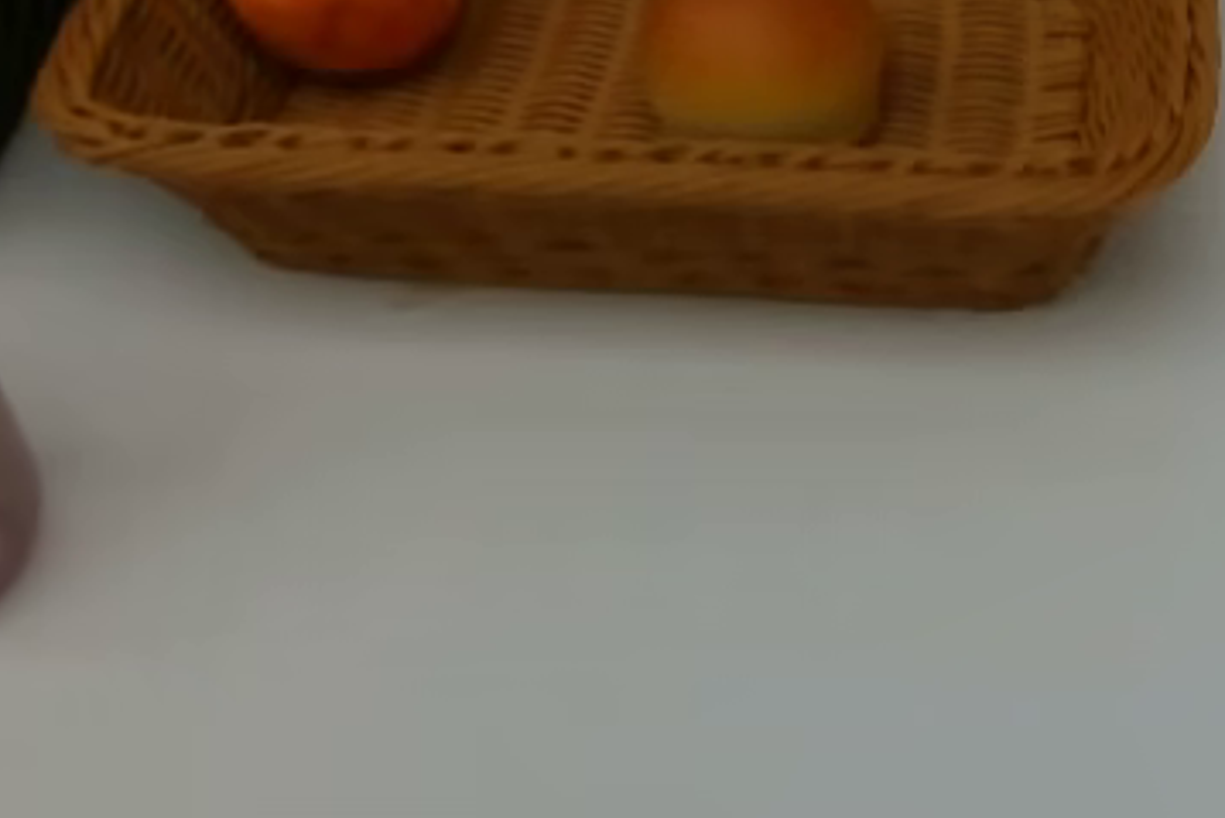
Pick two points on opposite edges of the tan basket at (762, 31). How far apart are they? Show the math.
True span ≈ 29.3 cm
Edges: (76, 7), (1215, 47)
Apparent span = √((1215 - 76)² + (47 - 7)²) = 1140 px
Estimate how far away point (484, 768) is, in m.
0.451
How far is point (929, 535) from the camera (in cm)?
49.2
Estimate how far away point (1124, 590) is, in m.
0.479
